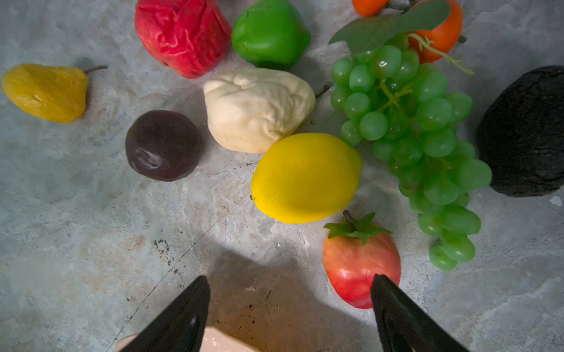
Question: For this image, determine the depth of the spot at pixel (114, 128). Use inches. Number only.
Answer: 9

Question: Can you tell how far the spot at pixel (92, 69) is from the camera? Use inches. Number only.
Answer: 9

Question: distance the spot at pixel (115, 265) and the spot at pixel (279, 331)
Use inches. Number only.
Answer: 8

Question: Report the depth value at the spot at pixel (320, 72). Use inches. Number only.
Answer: 8

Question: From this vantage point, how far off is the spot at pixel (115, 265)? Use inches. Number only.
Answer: 9

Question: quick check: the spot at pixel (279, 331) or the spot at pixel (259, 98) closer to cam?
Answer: spot at pixel (259, 98)

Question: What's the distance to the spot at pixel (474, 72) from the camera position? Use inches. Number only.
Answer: 7

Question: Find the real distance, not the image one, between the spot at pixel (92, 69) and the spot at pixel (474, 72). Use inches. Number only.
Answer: 16

